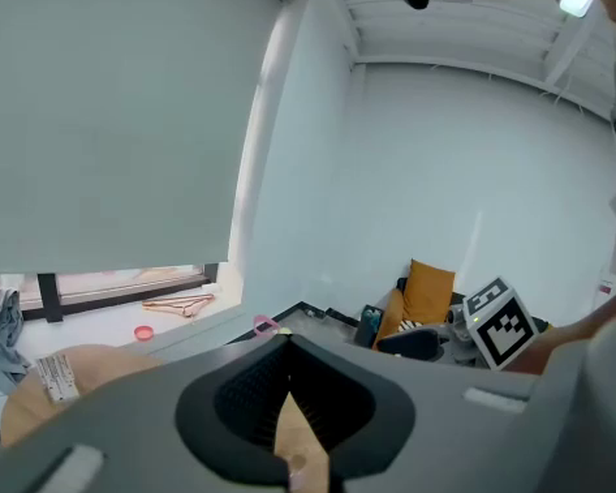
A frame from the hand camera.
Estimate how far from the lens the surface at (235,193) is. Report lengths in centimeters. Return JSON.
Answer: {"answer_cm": 105.5}
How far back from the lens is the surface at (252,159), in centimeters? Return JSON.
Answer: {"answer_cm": 102.1}
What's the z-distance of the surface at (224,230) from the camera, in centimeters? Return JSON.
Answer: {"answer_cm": 106.6}
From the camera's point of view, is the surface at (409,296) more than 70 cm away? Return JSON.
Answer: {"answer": true}
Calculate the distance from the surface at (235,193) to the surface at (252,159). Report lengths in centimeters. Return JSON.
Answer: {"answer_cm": 21.8}
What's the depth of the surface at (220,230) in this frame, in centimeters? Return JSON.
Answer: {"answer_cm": 104.2}
